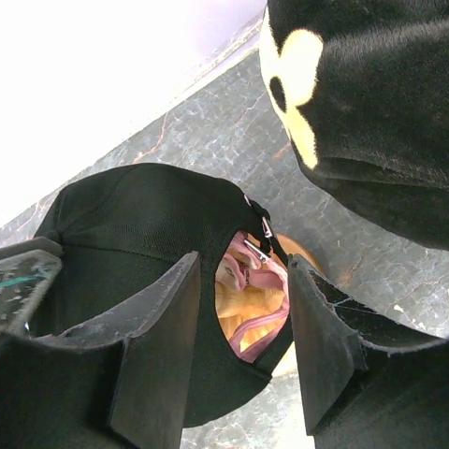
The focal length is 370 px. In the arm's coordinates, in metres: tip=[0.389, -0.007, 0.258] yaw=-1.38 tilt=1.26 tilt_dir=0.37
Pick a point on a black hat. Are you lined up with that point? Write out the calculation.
Black hat: at (123, 222)
Where the gripper would land, going straight down: (362, 313)
Gap right in the image: about -0.074 m
Gap up in the image: about 0.032 m
Image right, in the arm's axes = (cos(yaw), sin(yaw)) = (cos(-1.38), sin(-1.38)) = (0.190, -0.982)
Image up, in the arm's axes = (-sin(yaw), cos(yaw)) = (0.982, 0.190)
Move = gap right * image right + gap up * image up = -0.074 * (0.190, -0.982) + 0.032 * (0.982, 0.190) = (0.017, 0.079) m
Goal = tip + move = (0.389, -0.007) + (0.017, 0.079) = (0.406, 0.072) m
Distance to move = sqrt(0.017^2 + 0.079^2) = 0.081 m
Lined up (within 0.02 m)? 0.081 >= 0.02, so no
